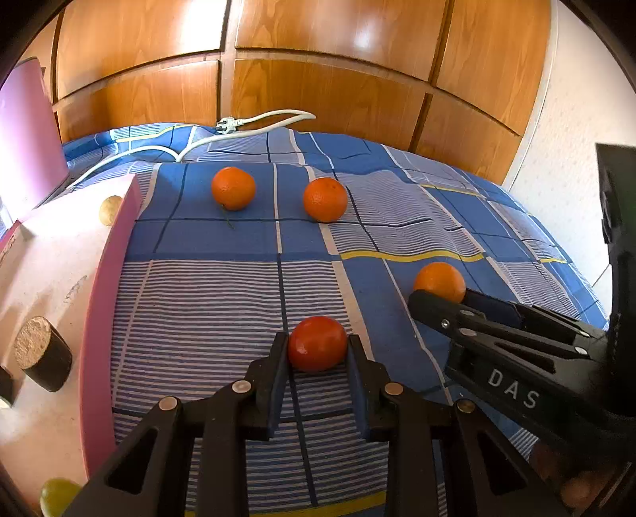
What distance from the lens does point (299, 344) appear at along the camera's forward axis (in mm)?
105

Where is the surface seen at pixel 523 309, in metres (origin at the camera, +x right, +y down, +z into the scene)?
(0.133, 0.020, 0.114)

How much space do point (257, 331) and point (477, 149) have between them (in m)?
0.656

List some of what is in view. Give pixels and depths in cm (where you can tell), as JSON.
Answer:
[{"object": "cork-topped dark cylinder", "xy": [42, 358]}, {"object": "blue checked bedspread", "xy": [223, 302], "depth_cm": 13.5}, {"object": "pale round fruit", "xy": [110, 210], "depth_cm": 14.6}, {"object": "pink-rimmed white tray", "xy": [107, 286], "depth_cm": 10.3}, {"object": "white power cable", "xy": [253, 132]}, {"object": "red-orange mandarin", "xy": [440, 280], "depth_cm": 14.2}]

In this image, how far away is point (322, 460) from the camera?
0.272ft

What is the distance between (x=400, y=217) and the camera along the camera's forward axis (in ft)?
0.766

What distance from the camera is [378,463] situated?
3.29 inches

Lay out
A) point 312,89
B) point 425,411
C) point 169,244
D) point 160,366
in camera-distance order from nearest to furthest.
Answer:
point 425,411, point 160,366, point 169,244, point 312,89

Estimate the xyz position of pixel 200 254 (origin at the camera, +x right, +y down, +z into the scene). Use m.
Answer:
(-0.081, -0.016, 0.159)

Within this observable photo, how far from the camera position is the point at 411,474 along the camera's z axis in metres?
0.041

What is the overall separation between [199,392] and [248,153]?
293 mm

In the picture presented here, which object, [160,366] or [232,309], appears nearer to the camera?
[160,366]

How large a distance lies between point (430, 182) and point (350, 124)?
190mm

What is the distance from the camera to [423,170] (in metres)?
0.367

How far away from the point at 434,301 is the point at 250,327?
4.04 inches

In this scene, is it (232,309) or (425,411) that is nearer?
(425,411)

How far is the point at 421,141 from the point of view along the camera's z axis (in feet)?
1.425

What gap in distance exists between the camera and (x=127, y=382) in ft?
0.284
